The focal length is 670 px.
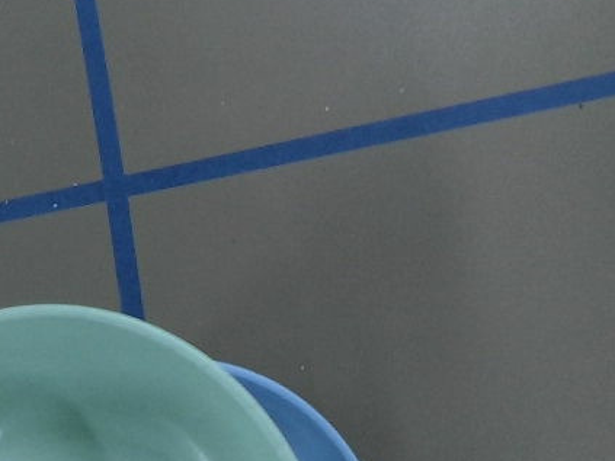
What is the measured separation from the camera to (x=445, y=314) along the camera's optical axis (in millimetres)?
275

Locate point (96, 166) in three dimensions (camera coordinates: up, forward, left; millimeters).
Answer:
(29, 295, 94)

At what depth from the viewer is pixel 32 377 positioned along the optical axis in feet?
0.603

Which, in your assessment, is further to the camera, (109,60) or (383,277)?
(109,60)

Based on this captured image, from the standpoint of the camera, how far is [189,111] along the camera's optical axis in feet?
0.964

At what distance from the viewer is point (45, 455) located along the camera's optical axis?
194 millimetres

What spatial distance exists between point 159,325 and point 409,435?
0.370ft

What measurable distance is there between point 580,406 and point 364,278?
0.317ft

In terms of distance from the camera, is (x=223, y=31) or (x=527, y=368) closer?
(x=527, y=368)

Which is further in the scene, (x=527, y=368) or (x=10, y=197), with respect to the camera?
(x=10, y=197)

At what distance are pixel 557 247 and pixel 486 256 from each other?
0.091 ft

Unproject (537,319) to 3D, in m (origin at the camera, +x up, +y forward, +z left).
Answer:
(-0.035, 0.272, -0.091)

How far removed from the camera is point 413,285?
0.910 ft

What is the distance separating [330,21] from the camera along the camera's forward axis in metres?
0.293

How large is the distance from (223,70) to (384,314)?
0.127 metres

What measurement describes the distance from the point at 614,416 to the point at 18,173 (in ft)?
0.884

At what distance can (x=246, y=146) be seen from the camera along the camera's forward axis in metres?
0.290

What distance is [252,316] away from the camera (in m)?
0.281

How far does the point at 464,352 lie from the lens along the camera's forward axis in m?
0.273

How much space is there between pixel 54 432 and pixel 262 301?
10.9cm

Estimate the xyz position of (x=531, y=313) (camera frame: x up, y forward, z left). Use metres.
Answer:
(-0.033, 0.273, -0.089)
